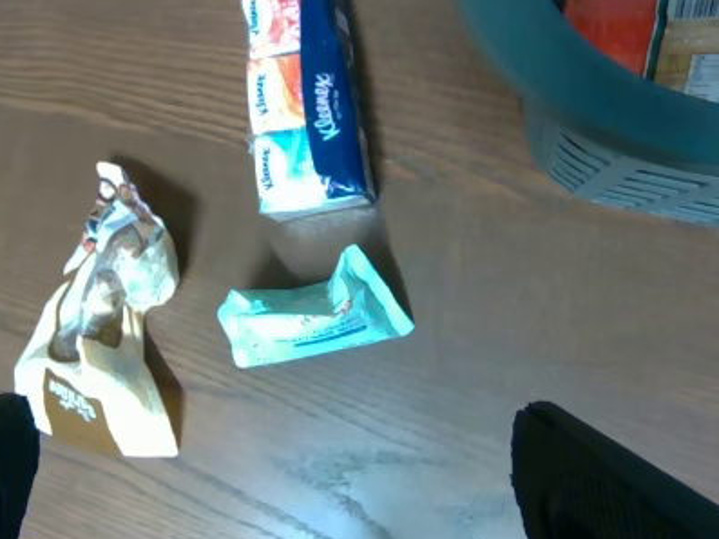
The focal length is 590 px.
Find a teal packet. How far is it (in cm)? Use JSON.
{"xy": [314, 315], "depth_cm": 37.4}
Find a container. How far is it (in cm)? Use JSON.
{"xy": [632, 94], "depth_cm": 13.7}
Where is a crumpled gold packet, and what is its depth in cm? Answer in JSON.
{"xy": [111, 330], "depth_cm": 44.1}
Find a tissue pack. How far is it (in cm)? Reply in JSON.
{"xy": [303, 58], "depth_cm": 39.2}
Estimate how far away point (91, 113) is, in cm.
51.1
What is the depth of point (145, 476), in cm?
45.0
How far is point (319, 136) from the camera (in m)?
0.384
